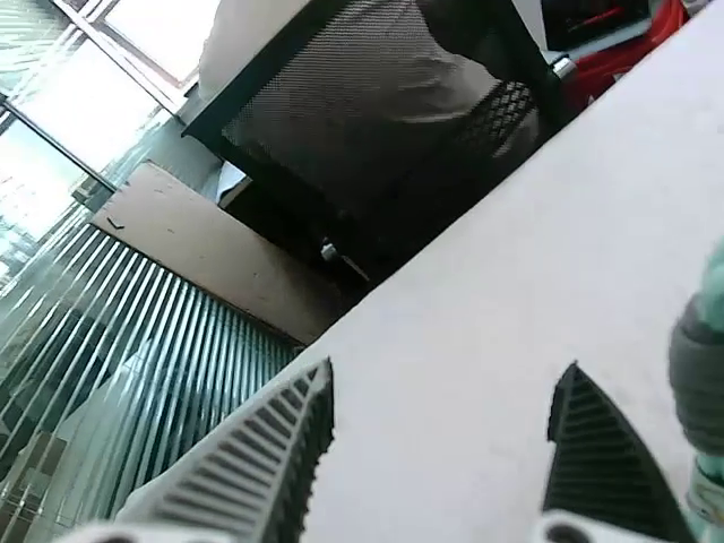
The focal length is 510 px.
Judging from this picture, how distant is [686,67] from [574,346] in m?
0.27

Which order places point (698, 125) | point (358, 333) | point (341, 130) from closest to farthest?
point (698, 125)
point (358, 333)
point (341, 130)

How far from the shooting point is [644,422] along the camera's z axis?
267 millimetres

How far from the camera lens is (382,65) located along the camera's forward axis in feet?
2.24

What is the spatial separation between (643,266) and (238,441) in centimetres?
30.8

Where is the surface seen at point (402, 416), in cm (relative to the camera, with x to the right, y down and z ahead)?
(3.1, 11.3, 39.9)

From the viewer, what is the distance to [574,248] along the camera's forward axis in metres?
0.38

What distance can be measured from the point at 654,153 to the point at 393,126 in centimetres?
40.9

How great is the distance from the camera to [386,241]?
83.8 cm

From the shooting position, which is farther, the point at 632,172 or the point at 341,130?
the point at 341,130

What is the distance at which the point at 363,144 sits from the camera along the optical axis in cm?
74.5

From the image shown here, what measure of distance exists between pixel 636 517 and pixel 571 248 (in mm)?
327

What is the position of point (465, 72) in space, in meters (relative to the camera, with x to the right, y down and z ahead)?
(0.145, -0.279, 0.719)

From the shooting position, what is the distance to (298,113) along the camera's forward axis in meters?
0.69

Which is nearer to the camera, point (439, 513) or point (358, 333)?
point (439, 513)

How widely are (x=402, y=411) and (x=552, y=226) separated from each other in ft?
0.62

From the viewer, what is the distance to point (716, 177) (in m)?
0.33

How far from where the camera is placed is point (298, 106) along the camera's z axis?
0.69 meters

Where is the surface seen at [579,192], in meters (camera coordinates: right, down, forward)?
(0.177, -0.064, 0.416)

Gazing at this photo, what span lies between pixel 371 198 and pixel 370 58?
207 mm

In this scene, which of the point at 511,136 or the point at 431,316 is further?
the point at 511,136

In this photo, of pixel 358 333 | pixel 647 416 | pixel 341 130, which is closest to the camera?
pixel 647 416

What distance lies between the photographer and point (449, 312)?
437mm
